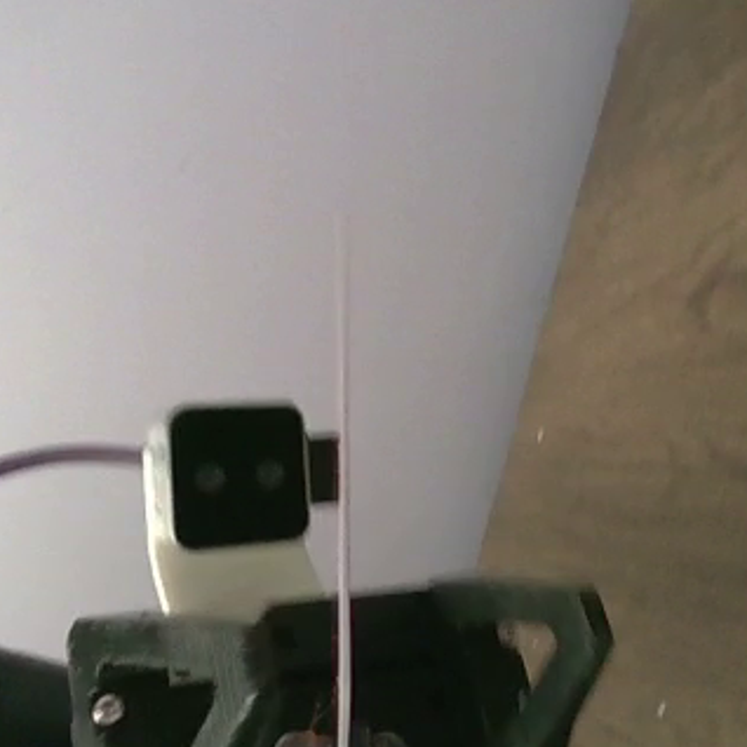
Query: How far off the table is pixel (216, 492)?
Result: 23.9 cm
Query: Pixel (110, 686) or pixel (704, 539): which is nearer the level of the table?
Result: Pixel (704, 539)
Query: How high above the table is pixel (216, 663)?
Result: 23.7 cm
